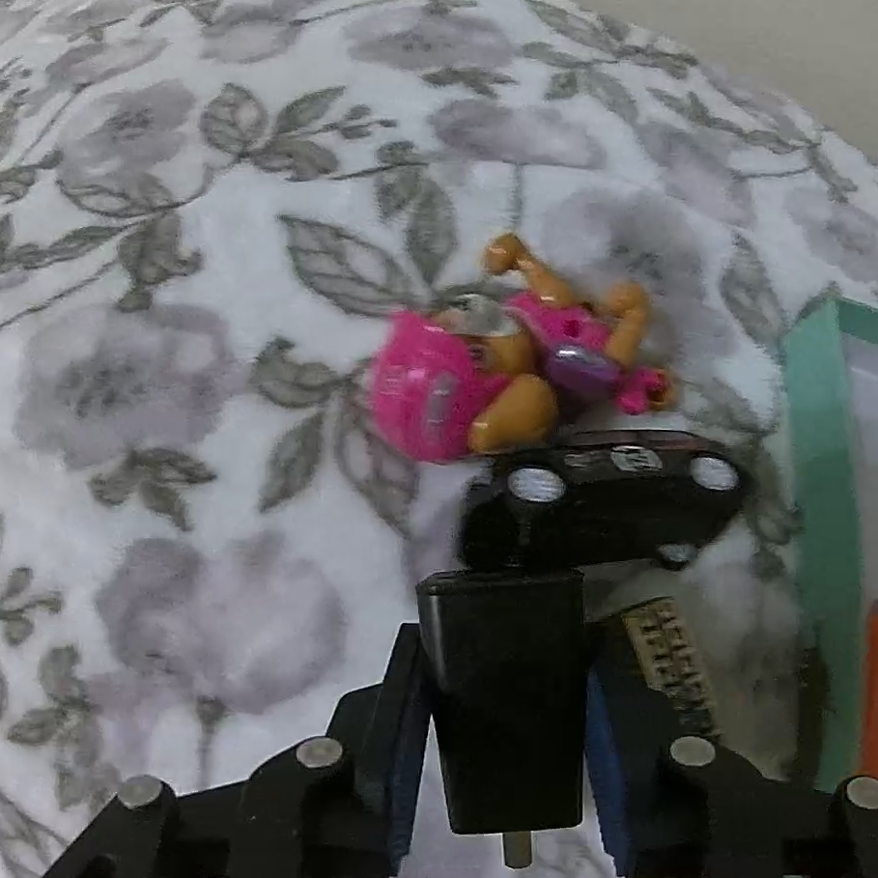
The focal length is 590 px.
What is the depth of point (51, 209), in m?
0.152
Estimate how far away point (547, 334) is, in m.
0.142
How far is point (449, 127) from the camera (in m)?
0.191
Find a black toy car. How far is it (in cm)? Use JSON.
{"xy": [602, 503], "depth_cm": 12.8}
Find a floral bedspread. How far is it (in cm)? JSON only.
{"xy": [46, 368], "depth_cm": 13.8}
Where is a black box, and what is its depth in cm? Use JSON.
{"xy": [507, 696], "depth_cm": 10.3}
